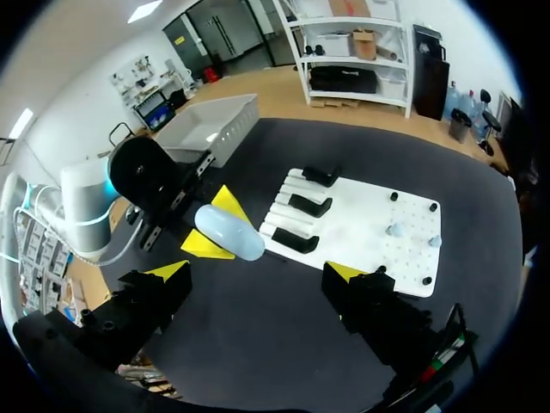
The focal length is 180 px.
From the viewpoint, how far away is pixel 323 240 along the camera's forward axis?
251mm

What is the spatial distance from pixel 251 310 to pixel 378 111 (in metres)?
2.016

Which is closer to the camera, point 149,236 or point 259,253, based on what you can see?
point 259,253

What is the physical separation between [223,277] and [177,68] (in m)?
5.220

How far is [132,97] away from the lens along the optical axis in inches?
107.07

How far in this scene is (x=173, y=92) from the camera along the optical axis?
3309mm

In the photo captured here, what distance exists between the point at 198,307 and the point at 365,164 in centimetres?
39.4

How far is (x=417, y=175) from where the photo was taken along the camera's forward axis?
24.7 cm

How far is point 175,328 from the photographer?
0.786ft

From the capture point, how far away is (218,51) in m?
3.014

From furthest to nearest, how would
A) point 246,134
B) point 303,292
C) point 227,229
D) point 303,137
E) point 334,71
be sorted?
point 334,71, point 246,134, point 303,137, point 303,292, point 227,229

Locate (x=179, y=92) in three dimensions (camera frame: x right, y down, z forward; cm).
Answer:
(-196.5, -253.7, 338.3)

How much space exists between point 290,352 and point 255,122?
53.9cm

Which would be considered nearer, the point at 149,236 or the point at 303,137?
the point at 149,236

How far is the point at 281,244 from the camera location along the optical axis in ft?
0.816

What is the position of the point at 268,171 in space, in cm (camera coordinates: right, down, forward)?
(1.1, -6.0, 37.0)

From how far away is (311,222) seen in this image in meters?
0.272

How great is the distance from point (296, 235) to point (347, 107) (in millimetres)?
1909

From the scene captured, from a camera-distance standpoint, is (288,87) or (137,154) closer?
(137,154)

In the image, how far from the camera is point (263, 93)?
2.339m

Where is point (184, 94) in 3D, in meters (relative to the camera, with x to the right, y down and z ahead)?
(-1.883, -2.548, 3.515)

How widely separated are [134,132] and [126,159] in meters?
4.183

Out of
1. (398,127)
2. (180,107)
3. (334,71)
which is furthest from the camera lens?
(180,107)
